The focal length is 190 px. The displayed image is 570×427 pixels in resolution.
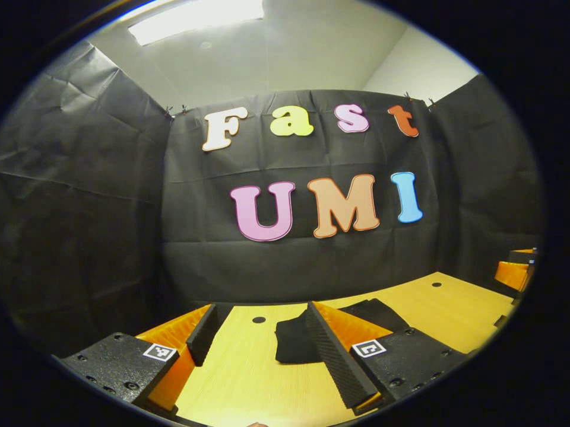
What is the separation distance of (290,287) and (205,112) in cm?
124.6

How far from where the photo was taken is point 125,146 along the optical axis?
20.54 inches

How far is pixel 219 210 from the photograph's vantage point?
86.5 centimetres

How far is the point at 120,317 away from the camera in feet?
1.144

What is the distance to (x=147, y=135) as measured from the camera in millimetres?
693

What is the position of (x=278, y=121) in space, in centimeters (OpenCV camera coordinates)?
(-1.8, -56.3, 90.1)

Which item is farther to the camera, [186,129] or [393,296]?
[186,129]

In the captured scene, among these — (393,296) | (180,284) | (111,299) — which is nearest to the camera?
(111,299)

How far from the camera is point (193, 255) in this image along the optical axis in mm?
821

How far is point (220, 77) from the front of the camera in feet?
4.062

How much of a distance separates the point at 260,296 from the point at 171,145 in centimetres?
110.8

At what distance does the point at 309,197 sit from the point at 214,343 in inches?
29.42

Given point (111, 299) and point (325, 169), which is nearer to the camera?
point (111, 299)

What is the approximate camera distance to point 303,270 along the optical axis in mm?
801

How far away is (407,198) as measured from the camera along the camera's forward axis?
0.783m

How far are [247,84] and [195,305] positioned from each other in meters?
2.017

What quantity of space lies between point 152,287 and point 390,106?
1724 mm

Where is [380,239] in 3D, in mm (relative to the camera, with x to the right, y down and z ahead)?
(458, 134, 802)

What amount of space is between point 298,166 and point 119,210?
0.801 metres

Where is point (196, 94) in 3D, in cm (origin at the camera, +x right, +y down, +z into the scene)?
(-81.3, -135.6, 135.0)

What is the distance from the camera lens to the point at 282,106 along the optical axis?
91.4 centimetres

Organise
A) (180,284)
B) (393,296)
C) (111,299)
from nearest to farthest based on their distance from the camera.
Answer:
(111,299) → (393,296) → (180,284)

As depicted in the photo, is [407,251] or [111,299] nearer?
[111,299]
